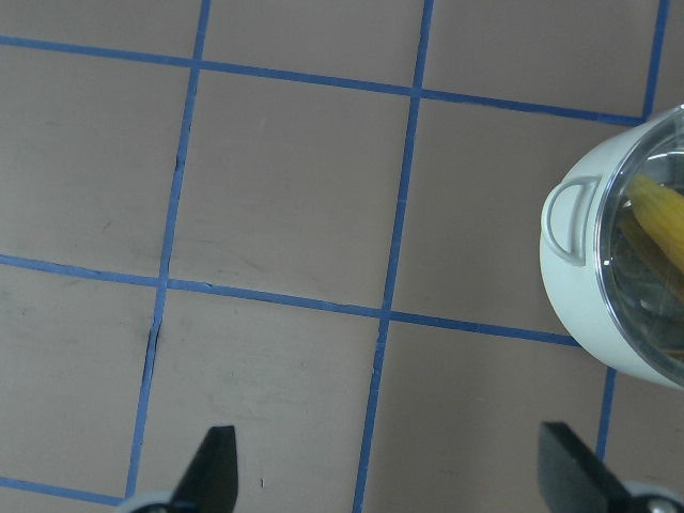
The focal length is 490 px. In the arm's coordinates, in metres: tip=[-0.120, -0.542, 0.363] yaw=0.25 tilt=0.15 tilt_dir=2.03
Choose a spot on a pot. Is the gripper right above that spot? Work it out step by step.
Pot: pixel (613, 278)
Where the gripper would land: (368, 327)
Error right in the image ≈ 0.192 m
Error up in the image ≈ 0.049 m
Image right, in the arm's axes = (cos(yaw), sin(yaw)) = (cos(0.25), sin(0.25)) = (0.969, 0.247)
Image up, in the arm's axes = (-sin(yaw), cos(yaw)) = (-0.247, 0.969)
Move = error right * image right + error up * image up = 0.192 * (0.969, 0.247) + 0.049 * (-0.247, 0.969) = (0.174, 0.095) m
Goal = tip + move = (-0.120, -0.542) + (0.174, 0.095) = (0.054, -0.447) m
Distance to move = sqrt(0.174^2 + 0.095^2) = 0.198 m
Lined up (within 0.02 m)? 0.198 >= 0.02, so no
